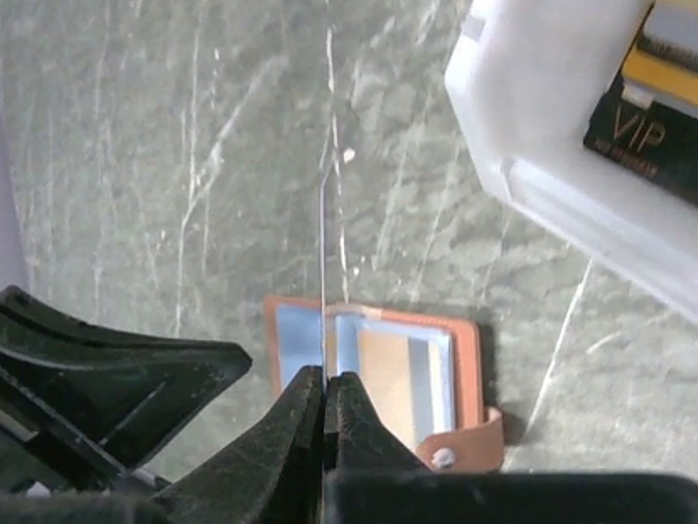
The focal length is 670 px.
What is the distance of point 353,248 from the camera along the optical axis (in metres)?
0.351

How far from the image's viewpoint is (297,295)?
391mm

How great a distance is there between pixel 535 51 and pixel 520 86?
1.1 centimetres

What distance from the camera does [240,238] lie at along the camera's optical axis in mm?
424

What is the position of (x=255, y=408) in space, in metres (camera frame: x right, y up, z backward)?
(-0.063, -0.099, -0.441)

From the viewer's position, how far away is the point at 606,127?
0.783 ft

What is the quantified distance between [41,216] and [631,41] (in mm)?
595

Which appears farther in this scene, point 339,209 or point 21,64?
point 21,64

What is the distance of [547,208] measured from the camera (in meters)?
0.225

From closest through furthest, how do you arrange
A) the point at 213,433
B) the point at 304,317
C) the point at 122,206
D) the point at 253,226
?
the point at 304,317
the point at 253,226
the point at 213,433
the point at 122,206

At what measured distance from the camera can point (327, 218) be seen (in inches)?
14.28

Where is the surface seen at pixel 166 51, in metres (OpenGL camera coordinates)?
(-0.123, 0.141, -0.455)

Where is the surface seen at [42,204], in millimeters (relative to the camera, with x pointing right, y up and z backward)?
(-301, 56, -656)

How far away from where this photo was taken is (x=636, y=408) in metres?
0.251

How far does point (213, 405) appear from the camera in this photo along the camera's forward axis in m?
0.479

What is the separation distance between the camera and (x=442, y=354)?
29.9cm

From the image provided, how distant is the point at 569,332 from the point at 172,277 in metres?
0.316

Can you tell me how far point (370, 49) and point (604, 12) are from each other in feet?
0.427

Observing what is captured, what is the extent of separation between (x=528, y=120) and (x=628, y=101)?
0.039 meters

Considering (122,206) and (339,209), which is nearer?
(339,209)

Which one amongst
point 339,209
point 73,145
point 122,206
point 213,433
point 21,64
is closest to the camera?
point 339,209

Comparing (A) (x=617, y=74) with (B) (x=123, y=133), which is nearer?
(A) (x=617, y=74)

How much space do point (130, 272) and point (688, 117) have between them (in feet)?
1.435
